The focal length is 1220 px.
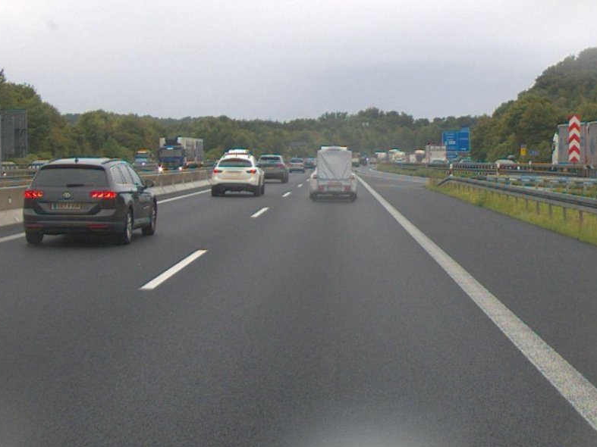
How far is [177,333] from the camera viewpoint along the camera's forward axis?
10889 millimetres

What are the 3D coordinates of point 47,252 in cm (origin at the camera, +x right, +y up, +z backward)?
(-401, -43, -1983)

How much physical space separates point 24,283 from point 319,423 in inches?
333

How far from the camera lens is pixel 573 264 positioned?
1819 cm

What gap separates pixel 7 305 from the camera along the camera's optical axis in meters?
12.8

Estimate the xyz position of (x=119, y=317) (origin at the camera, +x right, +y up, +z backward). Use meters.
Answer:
(-1.72, -0.86, -11.99)

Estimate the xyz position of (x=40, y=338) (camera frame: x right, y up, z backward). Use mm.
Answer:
(-2182, -922, -10545)

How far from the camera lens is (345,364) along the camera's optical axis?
368 inches

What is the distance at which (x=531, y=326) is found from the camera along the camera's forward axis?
1132 centimetres

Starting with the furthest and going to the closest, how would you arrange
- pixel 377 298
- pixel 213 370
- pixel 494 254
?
pixel 494 254 > pixel 377 298 > pixel 213 370

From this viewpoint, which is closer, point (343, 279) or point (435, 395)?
point (435, 395)

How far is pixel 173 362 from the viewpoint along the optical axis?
31.1 feet

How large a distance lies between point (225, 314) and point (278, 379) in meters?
3.47

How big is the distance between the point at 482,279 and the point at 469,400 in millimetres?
8087

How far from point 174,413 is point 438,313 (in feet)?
17.3

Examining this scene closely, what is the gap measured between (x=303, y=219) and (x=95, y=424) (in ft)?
77.2

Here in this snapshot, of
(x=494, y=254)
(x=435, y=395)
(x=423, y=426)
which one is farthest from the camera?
(x=494, y=254)

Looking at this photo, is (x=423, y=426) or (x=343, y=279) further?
(x=343, y=279)

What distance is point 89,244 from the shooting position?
71.3 feet

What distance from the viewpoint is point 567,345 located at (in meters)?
10.2

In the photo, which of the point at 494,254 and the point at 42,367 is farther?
the point at 494,254

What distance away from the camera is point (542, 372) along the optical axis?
29.6ft

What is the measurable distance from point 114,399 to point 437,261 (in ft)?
35.9
